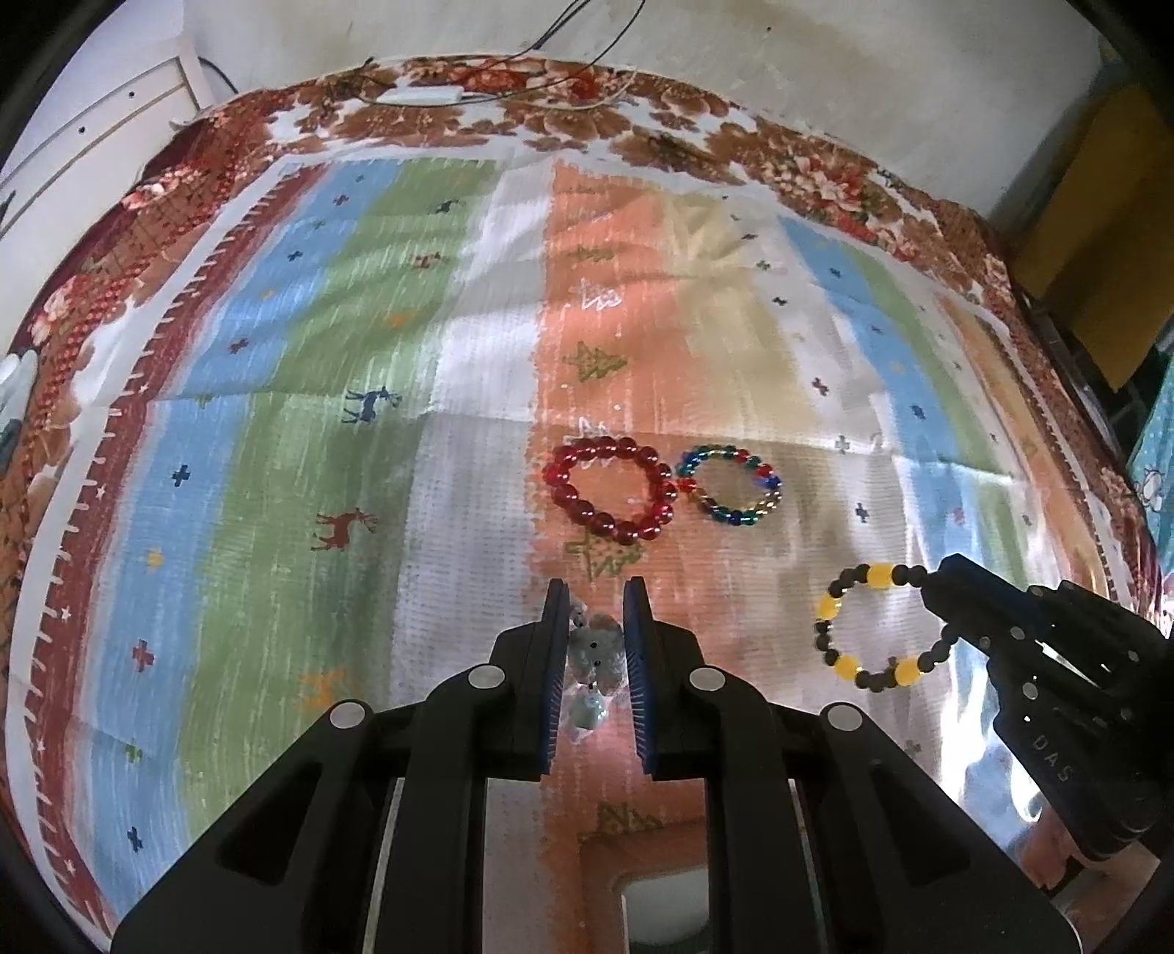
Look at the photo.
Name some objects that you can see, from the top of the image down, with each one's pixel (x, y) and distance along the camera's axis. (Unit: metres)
1. multicolored bead bracelet: [764, 473]; 0.280 m
2. red bead bracelet: [648, 526]; 0.242 m

